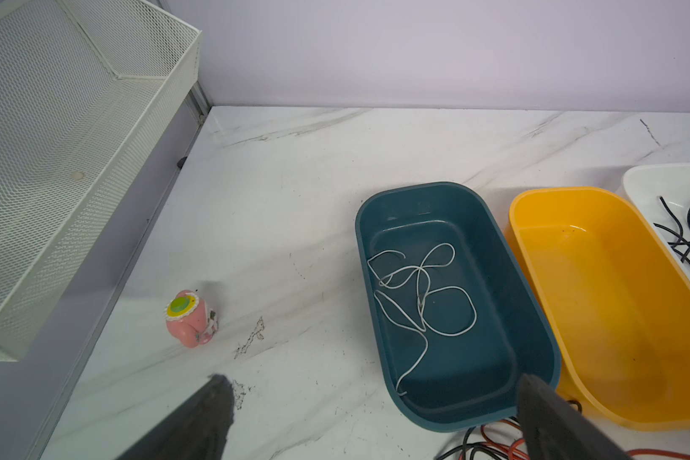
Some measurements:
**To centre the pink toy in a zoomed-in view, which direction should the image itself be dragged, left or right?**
right

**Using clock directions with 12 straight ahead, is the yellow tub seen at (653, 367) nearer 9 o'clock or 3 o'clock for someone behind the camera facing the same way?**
3 o'clock

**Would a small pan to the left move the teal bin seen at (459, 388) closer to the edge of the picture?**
yes

